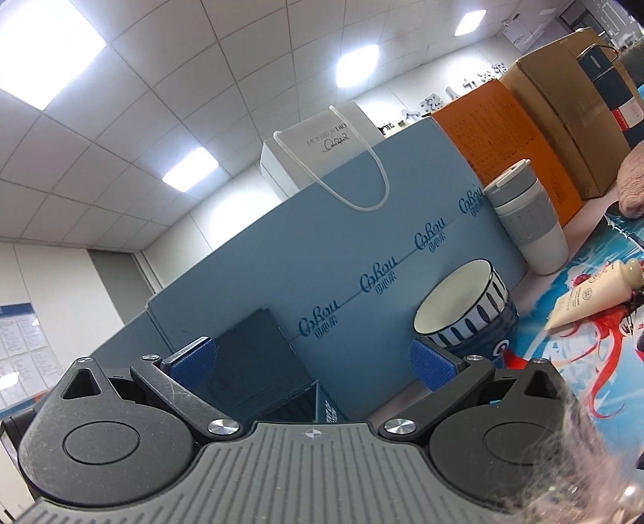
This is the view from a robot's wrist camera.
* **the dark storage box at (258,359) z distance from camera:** 0.302 metres
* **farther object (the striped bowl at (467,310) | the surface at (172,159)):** the surface at (172,159)
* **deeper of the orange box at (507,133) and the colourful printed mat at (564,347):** the orange box
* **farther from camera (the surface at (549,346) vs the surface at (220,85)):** the surface at (220,85)
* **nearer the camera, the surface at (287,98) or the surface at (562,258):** the surface at (562,258)
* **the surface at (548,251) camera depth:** 0.291 metres
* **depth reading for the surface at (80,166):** 1.755 metres
